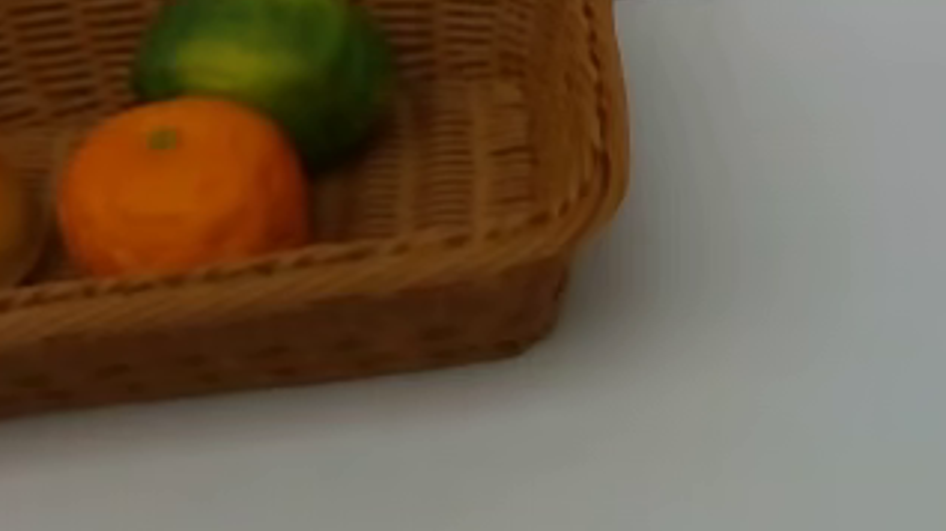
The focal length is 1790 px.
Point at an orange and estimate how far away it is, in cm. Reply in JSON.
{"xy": [183, 183], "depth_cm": 52.0}
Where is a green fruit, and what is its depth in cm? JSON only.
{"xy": [270, 40], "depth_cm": 56.6}
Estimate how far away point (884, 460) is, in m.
0.502
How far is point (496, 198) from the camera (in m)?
0.586
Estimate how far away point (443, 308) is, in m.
0.509
